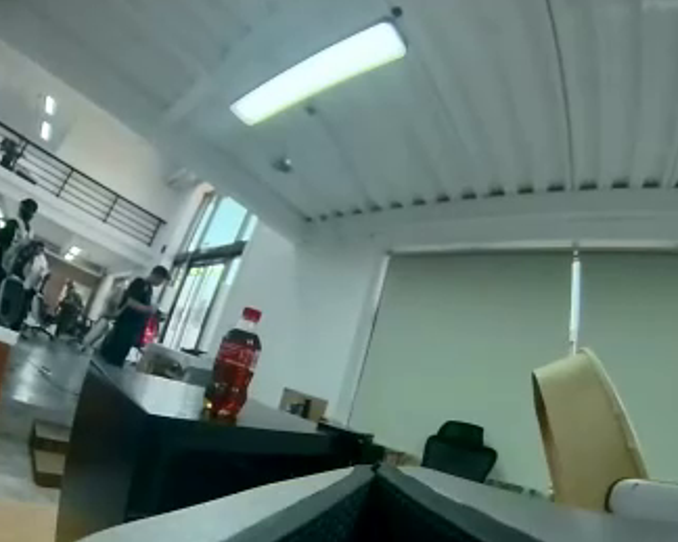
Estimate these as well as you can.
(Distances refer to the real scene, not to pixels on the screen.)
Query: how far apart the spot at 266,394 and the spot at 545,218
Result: about 3.0 metres
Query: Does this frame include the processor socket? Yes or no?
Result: no
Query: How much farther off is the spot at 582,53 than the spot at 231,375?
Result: about 0.8 metres
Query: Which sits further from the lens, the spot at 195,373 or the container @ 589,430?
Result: the spot at 195,373
